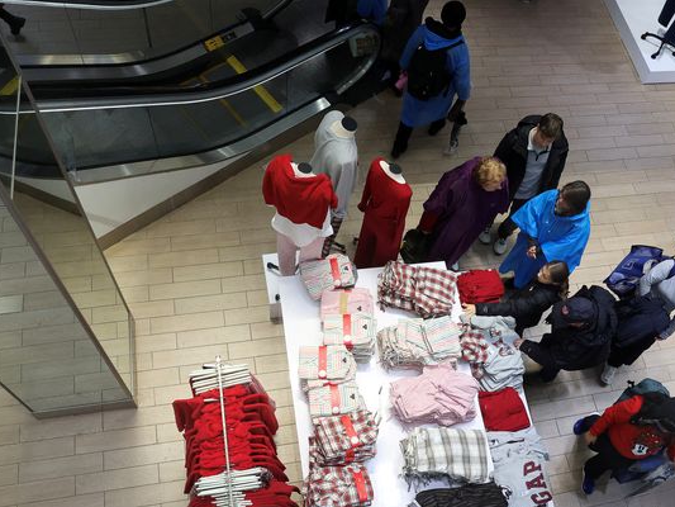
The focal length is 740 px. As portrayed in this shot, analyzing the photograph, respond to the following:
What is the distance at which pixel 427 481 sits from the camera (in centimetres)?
479

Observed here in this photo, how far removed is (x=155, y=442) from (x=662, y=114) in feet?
21.9

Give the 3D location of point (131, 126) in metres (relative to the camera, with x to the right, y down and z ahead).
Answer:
(-1.68, -1.04, 6.24)

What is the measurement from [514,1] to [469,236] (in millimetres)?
4545

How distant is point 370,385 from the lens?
204 inches

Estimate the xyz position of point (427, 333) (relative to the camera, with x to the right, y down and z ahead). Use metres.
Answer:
(0.64, 0.57, 5.22)

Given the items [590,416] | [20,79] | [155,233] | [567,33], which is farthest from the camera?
[567,33]

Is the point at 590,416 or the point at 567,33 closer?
the point at 590,416

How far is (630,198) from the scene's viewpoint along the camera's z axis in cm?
766

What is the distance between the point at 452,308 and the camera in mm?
5542

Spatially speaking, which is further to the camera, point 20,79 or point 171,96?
point 171,96

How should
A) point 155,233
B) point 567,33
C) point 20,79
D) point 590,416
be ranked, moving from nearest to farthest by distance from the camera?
point 20,79 → point 590,416 → point 155,233 → point 567,33

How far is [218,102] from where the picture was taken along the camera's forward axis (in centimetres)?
680

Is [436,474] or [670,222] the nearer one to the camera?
[436,474]

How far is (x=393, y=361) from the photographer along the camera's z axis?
5191 millimetres

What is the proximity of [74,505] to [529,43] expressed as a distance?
273 inches

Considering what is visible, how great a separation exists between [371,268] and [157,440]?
7.07ft

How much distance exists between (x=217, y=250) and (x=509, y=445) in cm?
322

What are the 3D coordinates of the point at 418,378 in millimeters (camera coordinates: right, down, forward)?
(564, 868, 5088)

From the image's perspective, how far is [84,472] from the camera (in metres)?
5.75

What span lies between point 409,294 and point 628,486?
2.51 metres

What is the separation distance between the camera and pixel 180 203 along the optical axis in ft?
23.2

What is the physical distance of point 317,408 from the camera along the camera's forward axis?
4.92 m
